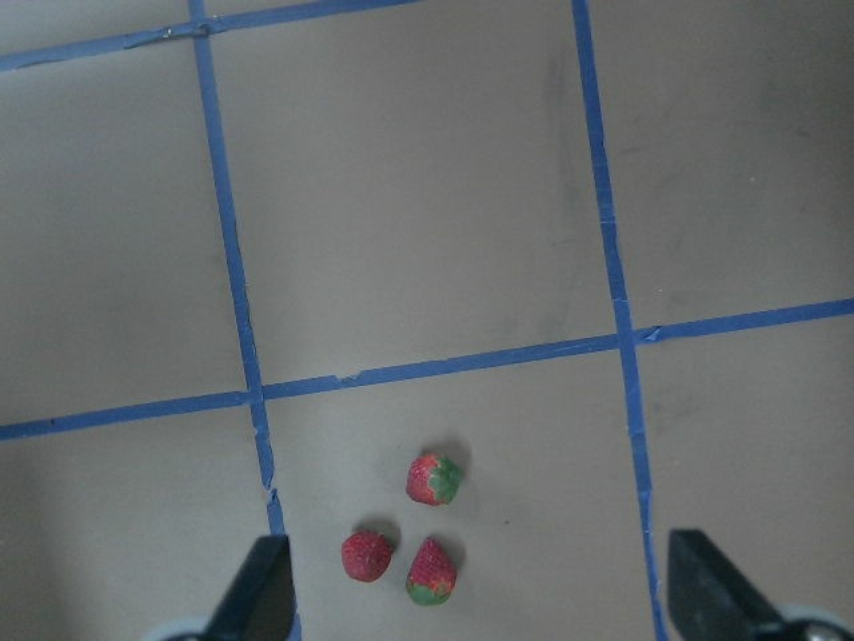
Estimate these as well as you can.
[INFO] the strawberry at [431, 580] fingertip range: 24 centimetres
